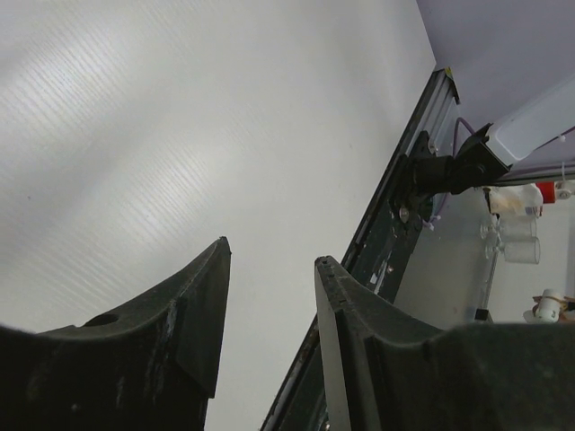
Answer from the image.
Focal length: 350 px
Prompt: Camera-to-spot at [110, 110] range?
Response: 252 millimetres

Prompt: please estimate depth for the spot at [57, 174]
Response: 227 millimetres

Prompt: What's the z-distance of the spot at [70, 303] from the camera?
Response: 231 millimetres

Prompt: What's the as-the-crow-flies distance from the spot at [548, 118] to the spot at [57, 174]?
Response: 534 millimetres

Prompt: The spot at [480, 15] — depth?
Response: 652 millimetres

Prompt: please estimate depth for the spot at [548, 118]
Response: 440 millimetres

